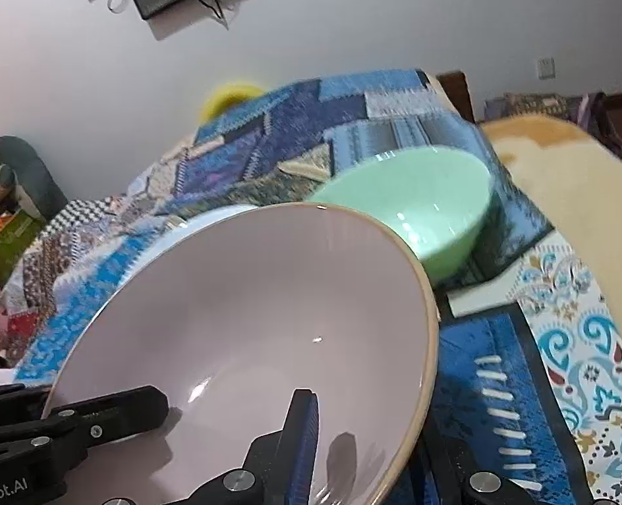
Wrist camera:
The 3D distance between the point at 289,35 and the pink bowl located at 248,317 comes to 56.8 inches.
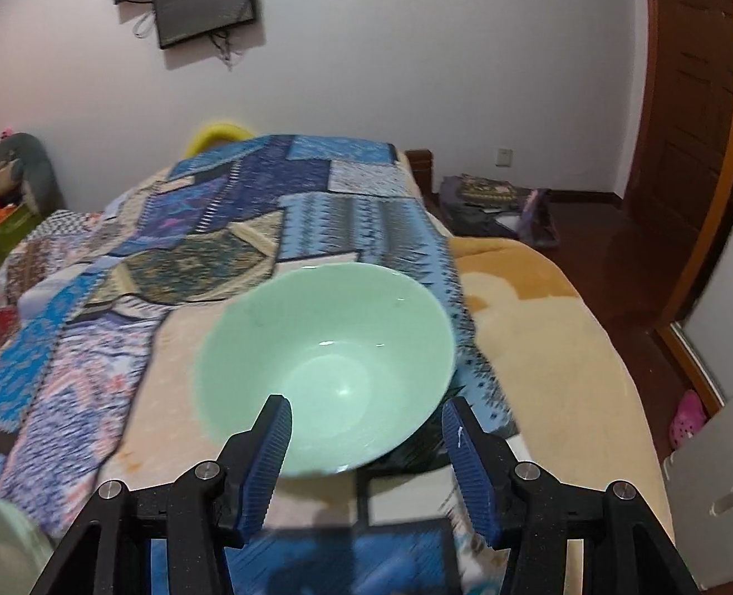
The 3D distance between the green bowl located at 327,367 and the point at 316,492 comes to 3.5 inches.
